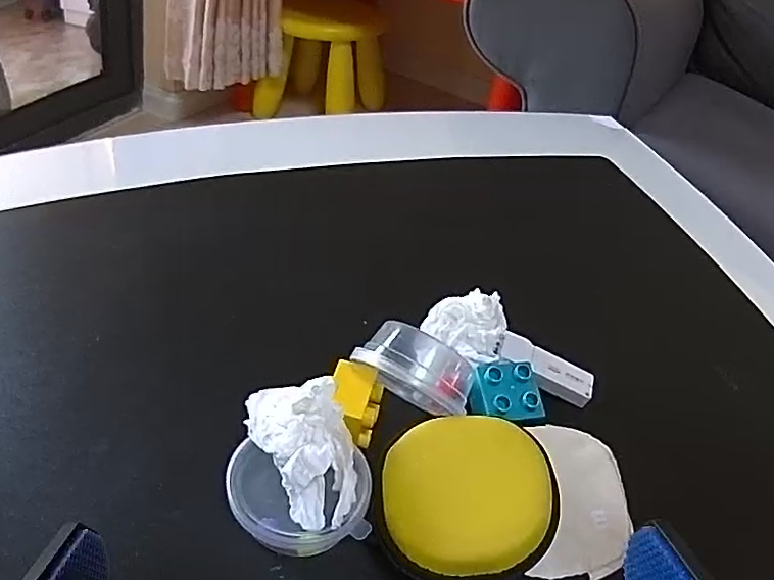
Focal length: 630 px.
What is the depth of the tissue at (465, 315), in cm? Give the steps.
Physical span ≈ 3.6 cm
Edges: (442, 301), (501, 337)
Span in pixels = √((501 − 442)² + (337 − 301)²) = 69 px
Depth = focal length × physical span ÷ span in pixels = 630 × 3.6 ÷ 69 = 32.9 cm
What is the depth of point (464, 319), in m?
0.32
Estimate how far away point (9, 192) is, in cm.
42.4
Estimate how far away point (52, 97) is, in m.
1.26
